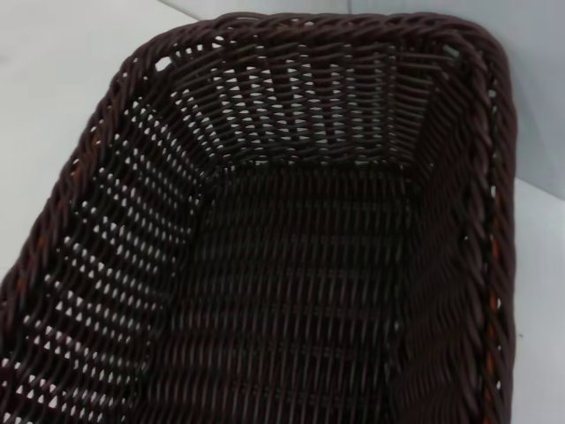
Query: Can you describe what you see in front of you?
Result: I'm looking down into a dark brown woven basket with a thick braided rim, and nothing is visible inside it. It sits against a plain, pale background, and light shows through the gaps in the weave.
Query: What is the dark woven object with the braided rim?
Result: A basket
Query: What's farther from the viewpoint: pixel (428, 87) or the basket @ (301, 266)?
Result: The basket @ (301, 266).
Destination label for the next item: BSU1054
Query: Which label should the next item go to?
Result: BSU1054
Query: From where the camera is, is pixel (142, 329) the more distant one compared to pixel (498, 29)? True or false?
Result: True.
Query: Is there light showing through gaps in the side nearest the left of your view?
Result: Yes, it is.
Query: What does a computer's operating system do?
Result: It manages the computer's hardware and lets other programs run on it.
